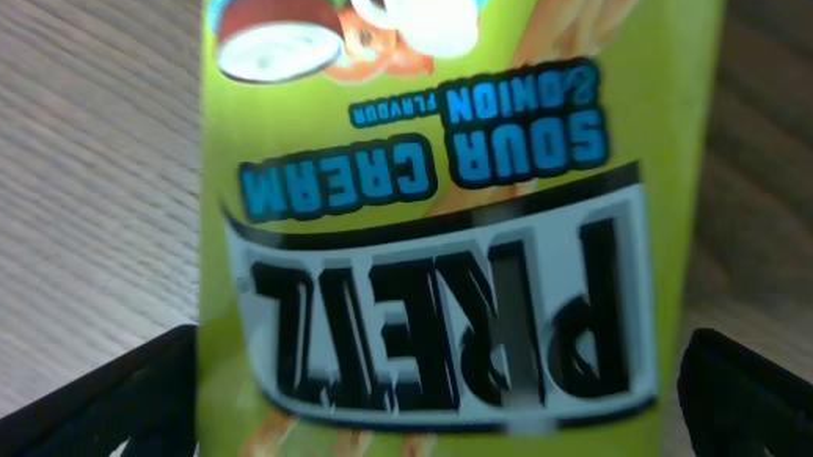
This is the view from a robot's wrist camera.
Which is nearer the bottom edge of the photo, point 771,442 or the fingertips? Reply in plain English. Point 771,442 is closer to the bottom edge than the fingertips.
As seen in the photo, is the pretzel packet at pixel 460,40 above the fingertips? Yes.
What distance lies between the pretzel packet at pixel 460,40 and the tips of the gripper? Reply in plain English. From the fingertips, the distance to the pretzel packet at pixel 460,40 comes to 2.3 in.
